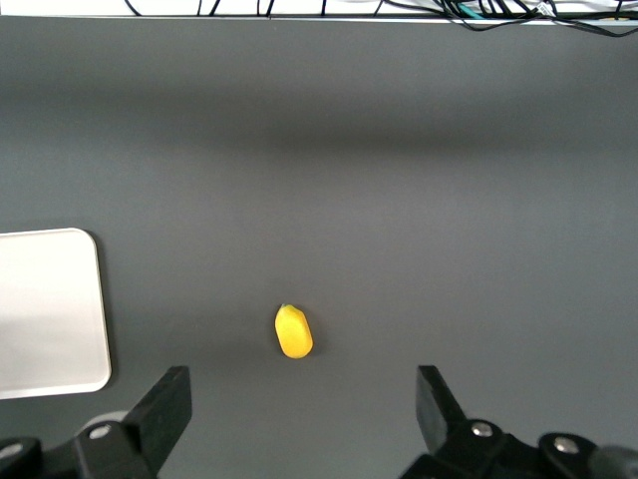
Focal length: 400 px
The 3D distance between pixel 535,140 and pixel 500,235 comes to 149 mm.
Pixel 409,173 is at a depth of 593 mm.
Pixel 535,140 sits 592 mm from the camera.
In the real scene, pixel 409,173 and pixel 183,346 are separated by 439 mm, point to point.
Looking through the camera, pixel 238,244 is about 603 mm away.
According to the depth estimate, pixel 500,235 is 602 mm from the camera.
